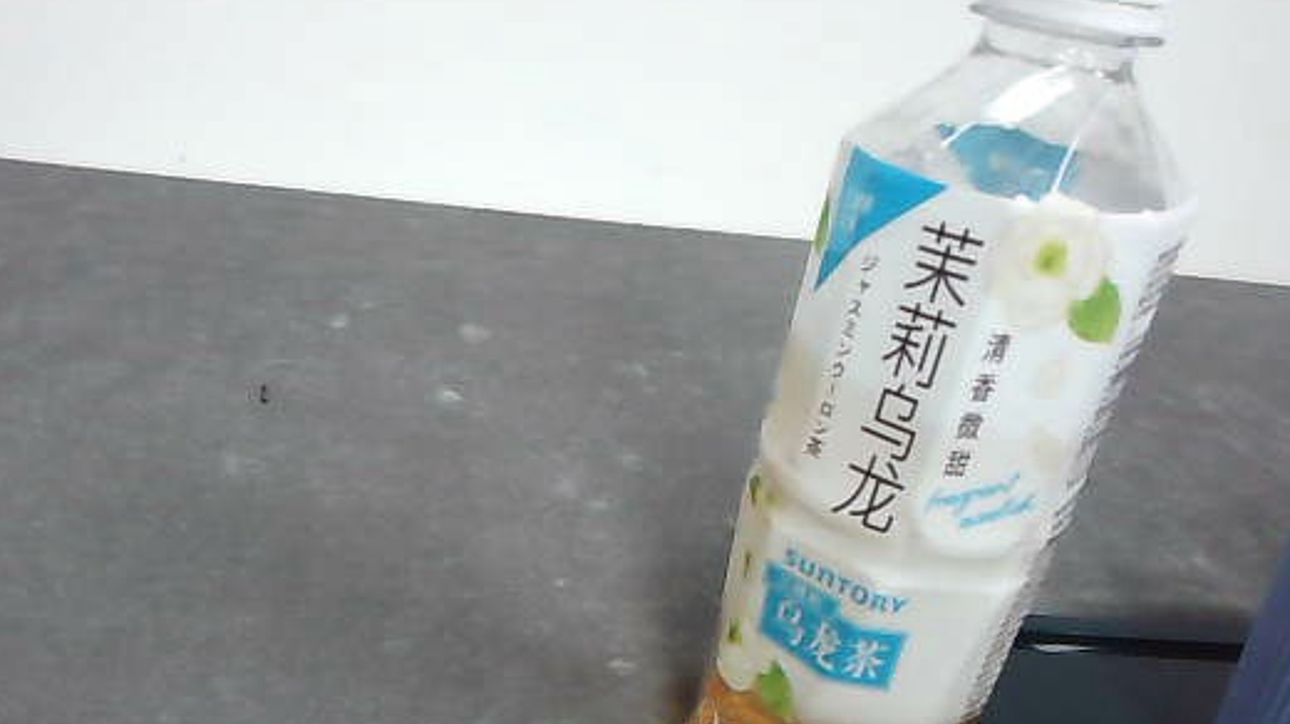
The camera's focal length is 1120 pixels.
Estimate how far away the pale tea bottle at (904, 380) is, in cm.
20.2
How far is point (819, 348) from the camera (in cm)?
21.3
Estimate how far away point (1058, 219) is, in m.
0.177
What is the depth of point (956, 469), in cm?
19.9
